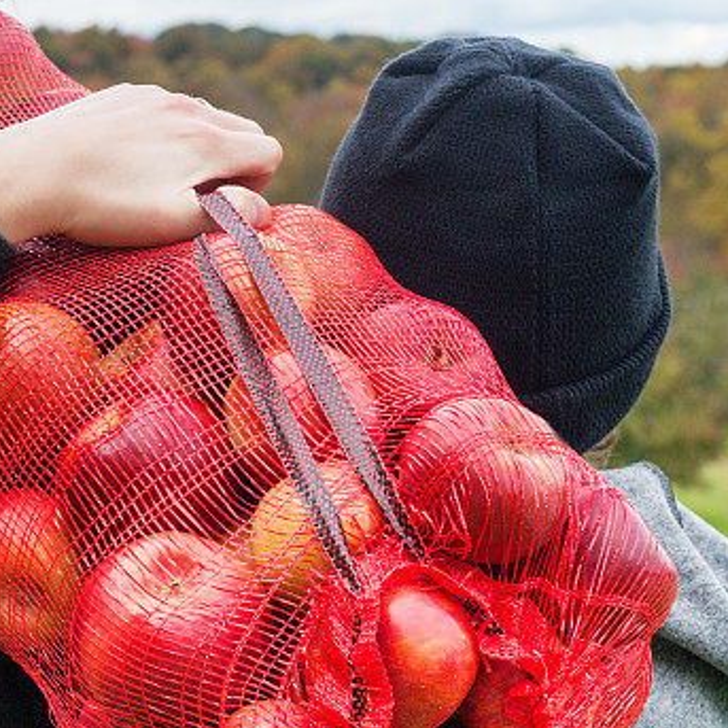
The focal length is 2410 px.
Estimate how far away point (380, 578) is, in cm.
104.1
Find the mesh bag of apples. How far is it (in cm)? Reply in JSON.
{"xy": [262, 533], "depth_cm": 105.6}
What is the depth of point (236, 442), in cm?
110.3
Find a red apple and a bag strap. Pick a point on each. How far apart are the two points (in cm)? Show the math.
Red apple: at (168, 631), depth ≈ 104.0 cm
Bag strap: at (313, 368), depth ≈ 108.5 cm
Gap in the image plane ≈ 13.0 cm
Depth gap = 108.5 - 104.0 = 4.5 cm
Total distance = √(gap in the image plane² + depth gap²) = √(13.0² + 4.5²) = 13.8 cm
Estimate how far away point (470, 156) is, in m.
1.24
